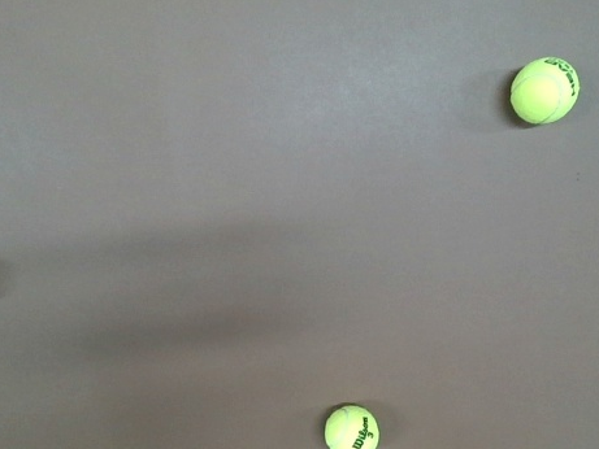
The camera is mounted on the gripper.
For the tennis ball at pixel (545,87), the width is 6.5cm.
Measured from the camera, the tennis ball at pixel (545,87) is 50.5cm away.
